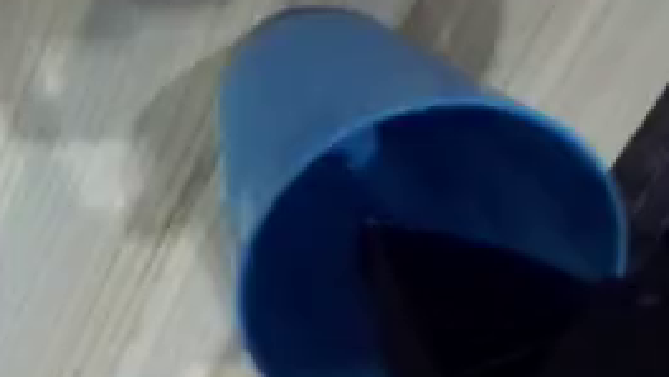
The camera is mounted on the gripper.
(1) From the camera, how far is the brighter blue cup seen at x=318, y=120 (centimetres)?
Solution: 17.1 cm
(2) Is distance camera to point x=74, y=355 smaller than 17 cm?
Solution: no
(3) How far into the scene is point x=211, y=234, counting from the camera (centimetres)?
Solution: 28.1 cm
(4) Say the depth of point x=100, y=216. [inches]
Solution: 10.6 in
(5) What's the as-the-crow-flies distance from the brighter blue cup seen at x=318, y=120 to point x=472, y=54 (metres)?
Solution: 0.115 m
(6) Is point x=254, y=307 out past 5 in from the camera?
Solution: yes
